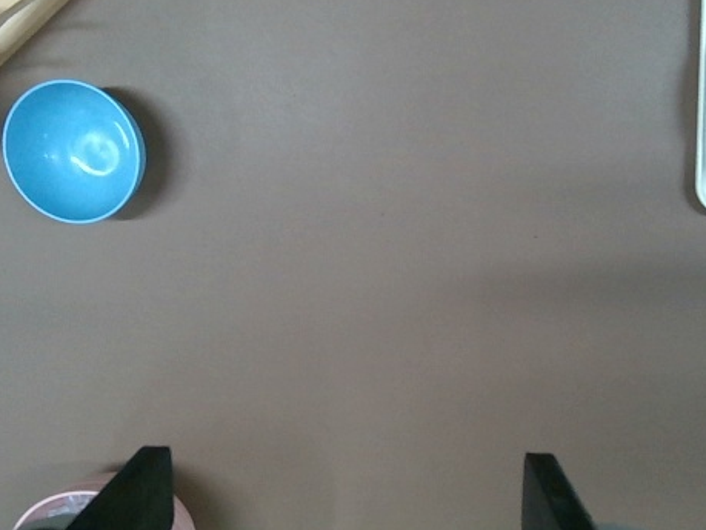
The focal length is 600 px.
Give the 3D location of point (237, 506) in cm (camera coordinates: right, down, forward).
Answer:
(-13.3, 28.0, 70.1)

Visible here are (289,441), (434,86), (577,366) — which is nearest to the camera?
(434,86)

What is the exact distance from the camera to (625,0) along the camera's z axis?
1.783 ft

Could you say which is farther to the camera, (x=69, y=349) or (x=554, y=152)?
(x=69, y=349)

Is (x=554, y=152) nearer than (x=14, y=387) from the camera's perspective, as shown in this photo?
Yes

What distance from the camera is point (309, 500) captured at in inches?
27.13

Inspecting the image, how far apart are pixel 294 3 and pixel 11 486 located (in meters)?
0.638

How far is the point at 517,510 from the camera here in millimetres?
665

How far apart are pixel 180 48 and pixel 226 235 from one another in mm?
192

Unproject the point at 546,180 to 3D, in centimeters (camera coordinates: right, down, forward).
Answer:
(19.4, -8.5, 58.6)

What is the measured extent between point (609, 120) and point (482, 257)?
183 mm

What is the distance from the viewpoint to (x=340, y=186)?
609 mm

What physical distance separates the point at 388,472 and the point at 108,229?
40.4cm

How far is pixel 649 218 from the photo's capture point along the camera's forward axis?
583mm

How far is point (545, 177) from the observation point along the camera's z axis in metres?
0.585

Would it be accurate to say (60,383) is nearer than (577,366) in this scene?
No

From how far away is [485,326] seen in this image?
0.624 metres

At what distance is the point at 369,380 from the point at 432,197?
209 millimetres

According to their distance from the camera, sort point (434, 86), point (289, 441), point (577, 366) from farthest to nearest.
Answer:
1. point (289, 441)
2. point (577, 366)
3. point (434, 86)

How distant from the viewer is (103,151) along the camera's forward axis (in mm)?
616

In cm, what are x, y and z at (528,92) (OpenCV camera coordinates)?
(17.1, -16.8, 57.0)

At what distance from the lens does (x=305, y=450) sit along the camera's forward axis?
0.676m

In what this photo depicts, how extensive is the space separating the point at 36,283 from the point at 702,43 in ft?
2.378
